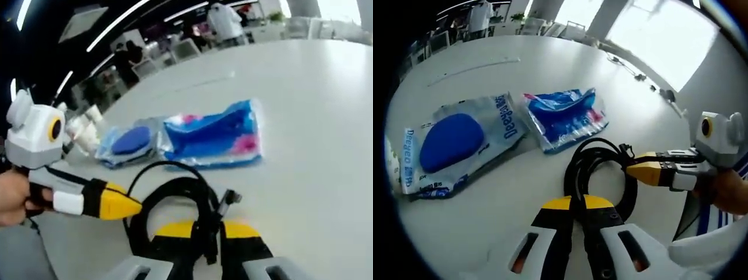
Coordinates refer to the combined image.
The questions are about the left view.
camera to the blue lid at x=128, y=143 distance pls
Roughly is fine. 31 centimeters
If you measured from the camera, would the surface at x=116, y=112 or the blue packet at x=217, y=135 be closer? the blue packet at x=217, y=135
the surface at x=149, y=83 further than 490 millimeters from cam yes
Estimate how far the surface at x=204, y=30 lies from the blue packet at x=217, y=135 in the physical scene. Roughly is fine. 336 centimeters
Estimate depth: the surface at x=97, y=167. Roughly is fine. 33 centimeters
